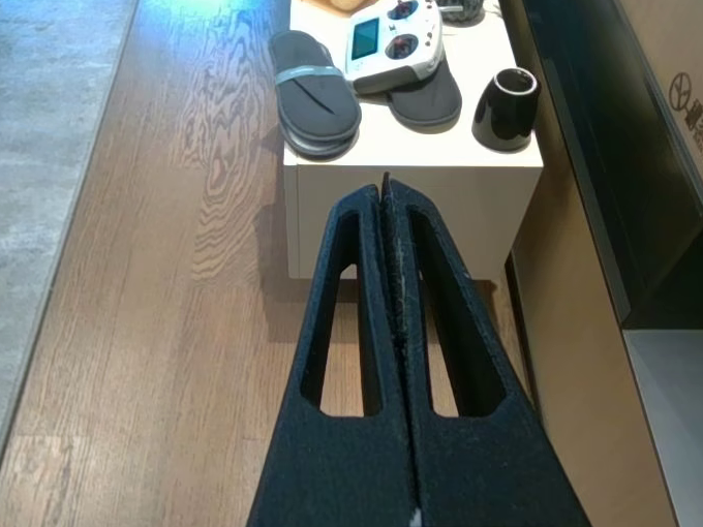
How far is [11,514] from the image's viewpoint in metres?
1.050

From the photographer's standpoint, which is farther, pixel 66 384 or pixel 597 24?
pixel 66 384

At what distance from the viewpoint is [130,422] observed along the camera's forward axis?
114.2cm

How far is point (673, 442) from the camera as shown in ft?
2.521

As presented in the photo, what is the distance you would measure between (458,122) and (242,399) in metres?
0.597

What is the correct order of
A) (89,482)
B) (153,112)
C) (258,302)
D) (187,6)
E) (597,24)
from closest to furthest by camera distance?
(597,24), (89,482), (258,302), (153,112), (187,6)

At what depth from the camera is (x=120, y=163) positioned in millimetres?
1473

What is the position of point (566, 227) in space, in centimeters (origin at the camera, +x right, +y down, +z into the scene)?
(32.8, -5.8, 103.6)

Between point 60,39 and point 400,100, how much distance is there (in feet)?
3.792

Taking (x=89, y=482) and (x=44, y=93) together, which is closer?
(x=89, y=482)

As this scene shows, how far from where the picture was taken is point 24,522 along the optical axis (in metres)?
1.043

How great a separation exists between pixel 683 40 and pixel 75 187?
1.195m

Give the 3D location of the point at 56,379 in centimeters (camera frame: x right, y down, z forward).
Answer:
(-52.8, 20.5, 118.0)

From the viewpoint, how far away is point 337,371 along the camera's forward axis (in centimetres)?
122.7

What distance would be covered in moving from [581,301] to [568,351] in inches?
3.83

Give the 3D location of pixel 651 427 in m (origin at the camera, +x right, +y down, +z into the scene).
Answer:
(0.341, 0.185, 0.781)

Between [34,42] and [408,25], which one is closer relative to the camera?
[408,25]

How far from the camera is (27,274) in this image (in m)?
1.295

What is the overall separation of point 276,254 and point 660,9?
2.704 ft

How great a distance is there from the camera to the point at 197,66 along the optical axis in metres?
1.671

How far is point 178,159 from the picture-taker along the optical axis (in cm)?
149.0

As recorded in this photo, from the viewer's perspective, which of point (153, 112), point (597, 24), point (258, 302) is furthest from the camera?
point (153, 112)

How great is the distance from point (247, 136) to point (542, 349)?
821 millimetres
